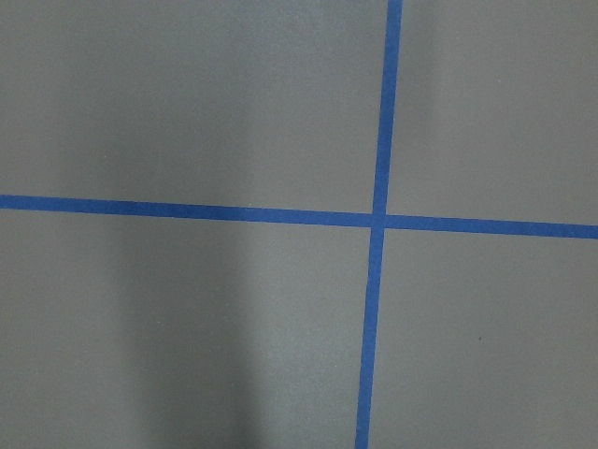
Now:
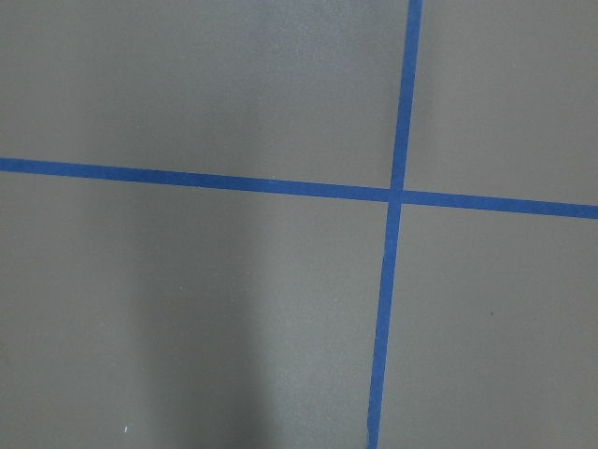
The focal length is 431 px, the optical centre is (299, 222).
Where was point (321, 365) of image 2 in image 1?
[306, 395]
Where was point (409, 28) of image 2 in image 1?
[388, 44]
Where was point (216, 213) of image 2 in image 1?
[191, 244]
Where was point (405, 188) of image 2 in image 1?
[387, 212]
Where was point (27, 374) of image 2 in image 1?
[4, 414]
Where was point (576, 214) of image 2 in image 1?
[565, 234]
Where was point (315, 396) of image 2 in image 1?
[300, 427]
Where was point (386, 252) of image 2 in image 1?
[369, 278]
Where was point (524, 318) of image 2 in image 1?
[514, 342]
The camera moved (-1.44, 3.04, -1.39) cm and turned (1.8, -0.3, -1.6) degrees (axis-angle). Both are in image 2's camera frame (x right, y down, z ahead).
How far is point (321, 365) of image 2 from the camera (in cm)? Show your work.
Match in image 1: (306, 395)
Lens distortion: small
Corrected for the turn = (306, 395) rotated by (-1.8, 0.3, 1.6) degrees = (303, 411)
Parallax in y = 411 - 365 = 46 px
Pixels from centre = 411 - 222 = 189 px
Depth = (focal length × move down - pixels from centre × move ahead) / parallax = (431 × 3.04 - 189 × (-1.39)) / 46 = (1310.24 - (-262.71)) / 46 = 1572.95 / 46 = 34.2 cm
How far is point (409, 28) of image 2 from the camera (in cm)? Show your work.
Match in image 1: (388, 44)
Lens distortion: small
Corrected for the turn = (388, 44) rotated by (-1.8, 0.3, 1.6) degrees = (394, 62)
Parallax in y = 62 - 28 = 34 px
Pixels from centre = 62 - 222 = -160 px
Depth = (focal length × move down - pixels from centre × move ahead) / parallax = (431 × 3.04 - (-160) × (-1.39)) / 34 = (1310.24 - 222.4) / 34 = 1087.84 / 34 = 32.0 cm
